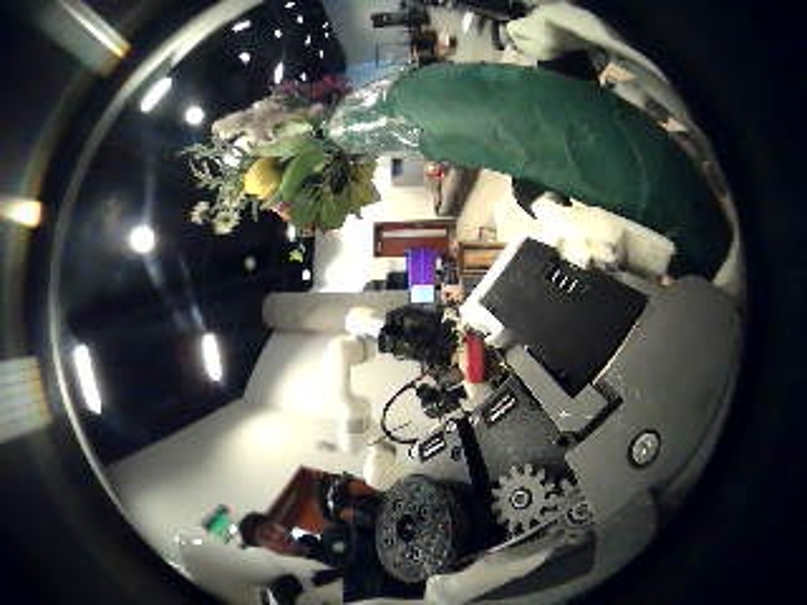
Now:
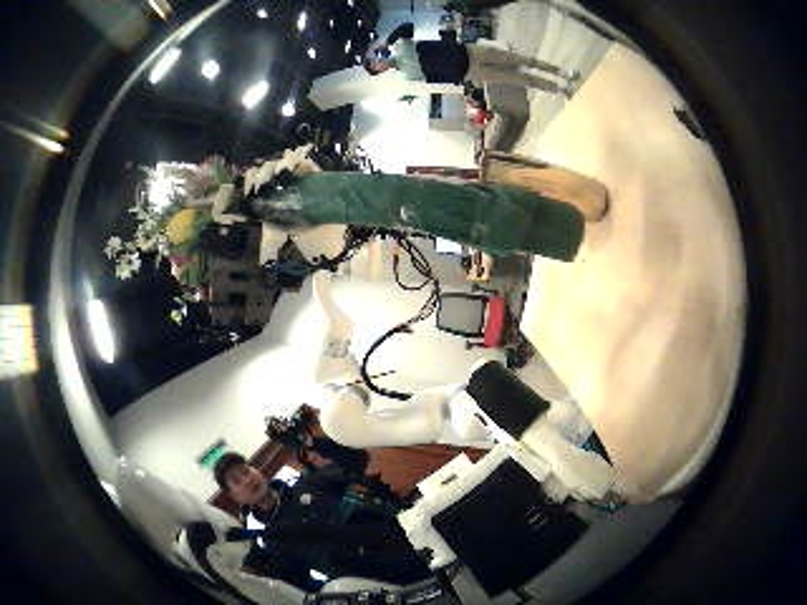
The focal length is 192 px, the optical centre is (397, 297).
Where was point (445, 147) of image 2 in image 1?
[406, 202]
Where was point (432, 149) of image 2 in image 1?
[395, 206]
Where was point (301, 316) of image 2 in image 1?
[280, 377]
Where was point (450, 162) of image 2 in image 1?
[413, 215]
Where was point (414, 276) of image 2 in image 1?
hidden
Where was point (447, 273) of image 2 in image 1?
hidden
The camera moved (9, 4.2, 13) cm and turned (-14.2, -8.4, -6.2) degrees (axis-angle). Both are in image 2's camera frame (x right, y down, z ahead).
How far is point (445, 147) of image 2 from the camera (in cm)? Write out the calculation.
Match in image 1: (406, 202)
Lens distortion: too large to triangulate
Depth by eye ≈ 338.4 cm
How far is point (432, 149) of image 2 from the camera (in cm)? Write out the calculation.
Match in image 1: (395, 206)
Lens distortion: too large to triangulate
Depth by eye ≈ 346.4 cm
